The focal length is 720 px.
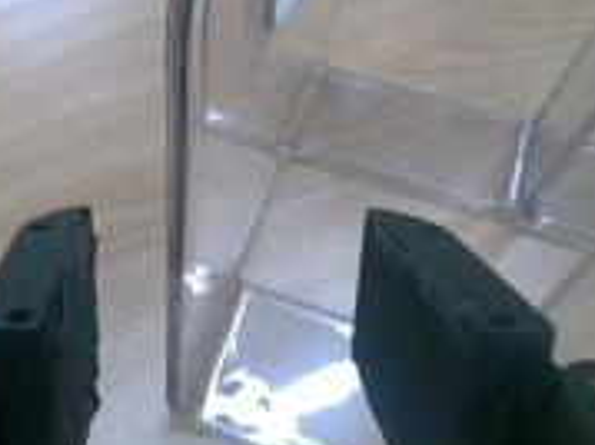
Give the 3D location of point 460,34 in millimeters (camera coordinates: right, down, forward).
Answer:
(60, -71, 294)

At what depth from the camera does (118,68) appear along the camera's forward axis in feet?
0.852

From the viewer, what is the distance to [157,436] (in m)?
0.187

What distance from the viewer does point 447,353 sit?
85 millimetres

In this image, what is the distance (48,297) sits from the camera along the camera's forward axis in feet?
0.263

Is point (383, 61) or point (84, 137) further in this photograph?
point (383, 61)

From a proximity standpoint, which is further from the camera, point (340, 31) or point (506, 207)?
point (340, 31)

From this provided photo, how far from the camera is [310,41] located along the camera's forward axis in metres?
0.280

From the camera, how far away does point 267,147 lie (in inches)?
9.77

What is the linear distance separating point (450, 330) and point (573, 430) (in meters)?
0.017

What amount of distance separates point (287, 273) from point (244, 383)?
3.8 centimetres

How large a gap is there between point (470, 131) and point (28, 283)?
20.7 centimetres

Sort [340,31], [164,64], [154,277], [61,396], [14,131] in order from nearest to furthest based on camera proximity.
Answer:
[61,396] < [154,277] < [14,131] < [164,64] < [340,31]

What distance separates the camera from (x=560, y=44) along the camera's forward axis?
0.298m

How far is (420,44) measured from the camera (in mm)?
287

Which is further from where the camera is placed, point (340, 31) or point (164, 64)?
point (340, 31)

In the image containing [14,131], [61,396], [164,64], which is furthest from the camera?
[164,64]

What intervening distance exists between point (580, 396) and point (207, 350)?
139 mm

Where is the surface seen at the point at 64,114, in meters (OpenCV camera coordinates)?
(-0.081, -0.038, 0.244)

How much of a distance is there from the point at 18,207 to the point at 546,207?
17.1 centimetres

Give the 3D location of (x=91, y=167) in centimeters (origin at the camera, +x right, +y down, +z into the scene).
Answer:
(-6.8, -1.8, 23.3)

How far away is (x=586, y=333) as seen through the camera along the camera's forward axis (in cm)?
22.6

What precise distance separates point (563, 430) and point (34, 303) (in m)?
0.058
